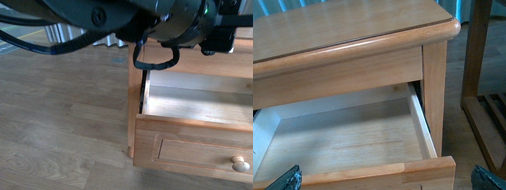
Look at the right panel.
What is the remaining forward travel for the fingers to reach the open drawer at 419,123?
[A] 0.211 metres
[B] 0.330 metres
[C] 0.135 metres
[A] 0.211 metres
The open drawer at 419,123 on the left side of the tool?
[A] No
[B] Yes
[A] No
